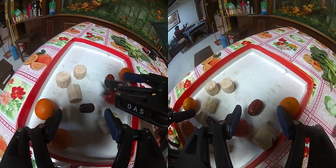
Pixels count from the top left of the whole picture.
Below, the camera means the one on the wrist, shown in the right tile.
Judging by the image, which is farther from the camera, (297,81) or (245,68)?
(245,68)

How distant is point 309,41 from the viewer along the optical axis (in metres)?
0.28

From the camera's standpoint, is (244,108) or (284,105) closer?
(284,105)

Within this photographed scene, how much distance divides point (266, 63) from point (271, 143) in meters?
0.18

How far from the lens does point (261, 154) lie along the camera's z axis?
86mm

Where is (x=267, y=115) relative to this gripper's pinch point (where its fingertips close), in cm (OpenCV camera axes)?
(1.7, 1.6, 0.5)

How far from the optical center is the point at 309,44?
0.27 m

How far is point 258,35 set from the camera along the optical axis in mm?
295

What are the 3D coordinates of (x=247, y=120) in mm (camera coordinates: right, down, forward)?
(-9, 65, 130)

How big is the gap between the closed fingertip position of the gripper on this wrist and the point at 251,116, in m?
0.02

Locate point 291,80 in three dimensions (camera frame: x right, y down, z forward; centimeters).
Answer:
(9.1, -0.8, 16.9)

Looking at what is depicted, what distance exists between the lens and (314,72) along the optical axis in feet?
0.60

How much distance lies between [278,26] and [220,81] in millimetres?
1234

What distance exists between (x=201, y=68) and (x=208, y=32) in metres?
3.81

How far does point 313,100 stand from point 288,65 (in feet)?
0.33

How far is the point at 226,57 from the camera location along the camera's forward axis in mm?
189

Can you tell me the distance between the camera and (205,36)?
2548mm

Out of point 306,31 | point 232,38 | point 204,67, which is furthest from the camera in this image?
point 232,38

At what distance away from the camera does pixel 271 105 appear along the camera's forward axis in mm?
143

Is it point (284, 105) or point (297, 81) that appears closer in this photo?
point (284, 105)

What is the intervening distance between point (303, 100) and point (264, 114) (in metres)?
0.08

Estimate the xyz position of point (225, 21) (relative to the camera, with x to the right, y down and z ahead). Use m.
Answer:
(-0.669, -1.476, 1.372)

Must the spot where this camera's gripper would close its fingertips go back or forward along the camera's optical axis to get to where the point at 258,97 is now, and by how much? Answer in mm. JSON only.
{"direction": "forward", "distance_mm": 25}

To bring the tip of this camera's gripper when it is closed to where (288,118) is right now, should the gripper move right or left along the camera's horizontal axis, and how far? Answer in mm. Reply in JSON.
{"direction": "right", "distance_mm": 31}

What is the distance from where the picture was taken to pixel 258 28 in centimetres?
109.9

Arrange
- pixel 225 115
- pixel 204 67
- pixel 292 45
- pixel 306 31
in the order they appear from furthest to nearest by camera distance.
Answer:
pixel 306 31
pixel 292 45
pixel 204 67
pixel 225 115

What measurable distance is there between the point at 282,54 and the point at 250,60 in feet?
0.34
